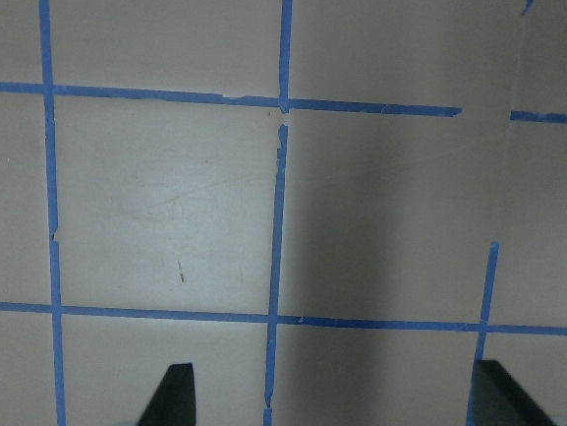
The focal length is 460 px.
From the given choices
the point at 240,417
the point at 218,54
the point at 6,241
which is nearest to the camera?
the point at 218,54

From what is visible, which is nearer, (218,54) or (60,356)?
(218,54)

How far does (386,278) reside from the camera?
50.6cm

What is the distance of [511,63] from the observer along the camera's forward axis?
0.456 meters

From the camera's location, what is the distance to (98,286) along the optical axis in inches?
20.10

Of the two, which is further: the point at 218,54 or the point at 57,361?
the point at 57,361

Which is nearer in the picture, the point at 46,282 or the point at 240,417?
the point at 46,282

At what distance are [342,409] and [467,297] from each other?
0.645 ft

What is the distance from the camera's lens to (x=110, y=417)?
54.4 centimetres

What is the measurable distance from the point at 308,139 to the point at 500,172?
0.209 m

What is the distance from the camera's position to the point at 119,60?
460 millimetres

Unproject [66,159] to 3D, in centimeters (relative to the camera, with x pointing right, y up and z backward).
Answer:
(-22.7, 5.6, -48.2)

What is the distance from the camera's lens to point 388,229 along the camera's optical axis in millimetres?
494

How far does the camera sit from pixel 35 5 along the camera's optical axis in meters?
0.450

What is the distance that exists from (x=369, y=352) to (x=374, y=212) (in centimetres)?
16.5

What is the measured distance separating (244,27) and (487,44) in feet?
0.806

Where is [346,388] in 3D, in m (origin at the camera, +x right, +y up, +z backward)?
(0.074, -0.205, -0.534)

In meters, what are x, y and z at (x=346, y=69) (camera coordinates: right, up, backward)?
(0.064, 0.146, -0.459)

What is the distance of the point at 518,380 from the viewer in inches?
20.90

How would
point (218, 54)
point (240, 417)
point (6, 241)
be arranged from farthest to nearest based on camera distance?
1. point (240, 417)
2. point (6, 241)
3. point (218, 54)

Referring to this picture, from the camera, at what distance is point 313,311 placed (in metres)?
0.515

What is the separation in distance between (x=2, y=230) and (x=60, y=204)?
0.234ft

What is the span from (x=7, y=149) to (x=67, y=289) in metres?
0.162
